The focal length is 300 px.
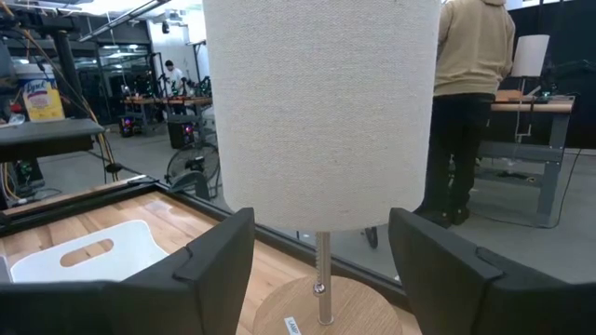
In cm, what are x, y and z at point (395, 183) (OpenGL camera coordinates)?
(6.2, -0.9, -19.0)

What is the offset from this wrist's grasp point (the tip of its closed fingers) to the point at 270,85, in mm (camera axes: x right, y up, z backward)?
(-27, 68, -69)

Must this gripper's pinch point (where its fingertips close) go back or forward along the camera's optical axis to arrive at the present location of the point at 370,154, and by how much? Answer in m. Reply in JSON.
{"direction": "forward", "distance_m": 0.075}

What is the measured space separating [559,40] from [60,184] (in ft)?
15.45

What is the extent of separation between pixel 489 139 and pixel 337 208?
2347 millimetres

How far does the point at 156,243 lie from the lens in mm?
498

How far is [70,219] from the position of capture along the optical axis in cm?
60.7

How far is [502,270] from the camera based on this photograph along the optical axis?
6.3 centimetres

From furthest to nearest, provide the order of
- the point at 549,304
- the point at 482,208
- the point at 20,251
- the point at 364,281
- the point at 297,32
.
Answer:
the point at 482,208 → the point at 20,251 → the point at 364,281 → the point at 297,32 → the point at 549,304

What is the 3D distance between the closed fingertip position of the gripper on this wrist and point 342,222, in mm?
88

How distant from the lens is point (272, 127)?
0.18 m

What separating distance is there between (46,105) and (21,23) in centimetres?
27.1

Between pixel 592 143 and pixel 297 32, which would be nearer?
pixel 297 32

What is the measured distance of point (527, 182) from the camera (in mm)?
2391

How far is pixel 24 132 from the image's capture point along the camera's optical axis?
857mm

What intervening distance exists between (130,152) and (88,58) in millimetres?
1806

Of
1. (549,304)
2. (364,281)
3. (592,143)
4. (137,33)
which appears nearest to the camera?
(549,304)

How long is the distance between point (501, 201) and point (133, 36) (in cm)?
516.9

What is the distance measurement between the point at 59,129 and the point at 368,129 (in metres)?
1.01

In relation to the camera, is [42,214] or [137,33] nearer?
[42,214]

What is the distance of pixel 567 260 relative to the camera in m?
1.55

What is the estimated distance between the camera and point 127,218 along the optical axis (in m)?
0.60

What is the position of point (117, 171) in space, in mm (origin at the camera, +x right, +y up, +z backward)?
(-670, -10, -1116)

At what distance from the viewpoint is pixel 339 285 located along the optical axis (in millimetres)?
348

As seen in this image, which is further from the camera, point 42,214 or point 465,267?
point 42,214

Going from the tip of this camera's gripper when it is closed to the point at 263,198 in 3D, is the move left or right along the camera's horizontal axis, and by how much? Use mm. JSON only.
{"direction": "left", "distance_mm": 33}

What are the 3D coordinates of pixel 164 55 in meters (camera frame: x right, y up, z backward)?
(-2.104, 1.794, -4.730)
